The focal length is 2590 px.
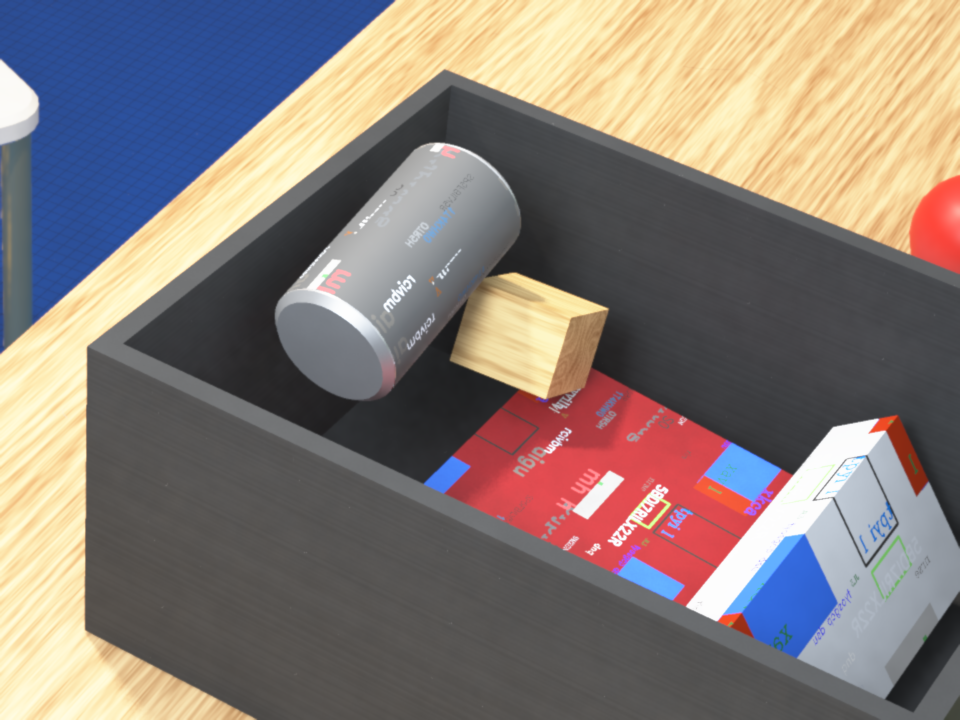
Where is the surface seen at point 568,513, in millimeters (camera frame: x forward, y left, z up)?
(1226, -42, -73)

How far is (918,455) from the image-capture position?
50.89 inches

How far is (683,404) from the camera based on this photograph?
4.450 ft

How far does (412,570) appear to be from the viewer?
1091mm

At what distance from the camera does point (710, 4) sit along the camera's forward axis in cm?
177.6

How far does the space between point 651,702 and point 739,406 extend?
0.311 m

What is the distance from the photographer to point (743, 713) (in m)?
1.031

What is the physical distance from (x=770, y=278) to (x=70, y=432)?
0.371 m

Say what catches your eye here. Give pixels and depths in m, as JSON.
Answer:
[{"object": "block", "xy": [529, 335], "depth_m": 1.252}]

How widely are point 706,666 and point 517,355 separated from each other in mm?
268

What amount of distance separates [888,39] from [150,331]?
771 mm

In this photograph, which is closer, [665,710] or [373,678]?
[665,710]

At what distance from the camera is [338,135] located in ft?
5.246

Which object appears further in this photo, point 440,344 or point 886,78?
point 886,78

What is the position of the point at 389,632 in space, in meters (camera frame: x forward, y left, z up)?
(1.119, 0.039, -0.117)

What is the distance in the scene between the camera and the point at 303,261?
1260 mm

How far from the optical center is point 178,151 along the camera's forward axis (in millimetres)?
3159

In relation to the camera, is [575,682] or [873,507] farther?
[873,507]
